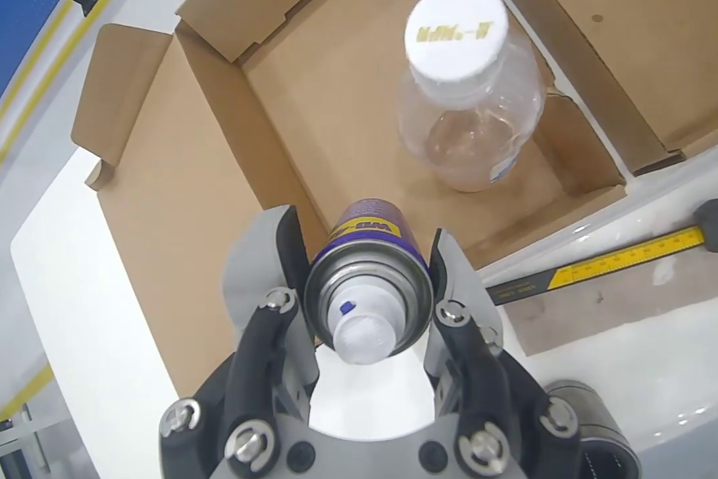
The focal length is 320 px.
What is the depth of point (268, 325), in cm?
9.0
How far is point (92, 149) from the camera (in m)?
0.357
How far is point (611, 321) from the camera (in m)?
0.230
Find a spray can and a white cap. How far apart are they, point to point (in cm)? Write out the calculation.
Spray can: at (368, 286), depth ≈ 10.0 cm
White cap: at (365, 317), depth ≈ 9.2 cm
Gap in the image plane ≈ 0.8 cm
Depth gap = 10.0 − 9.2 = 0.8 cm
Total distance = √(gap in the image plane² + depth gap²) = √(0.8² + 0.8²) = 1.1 cm
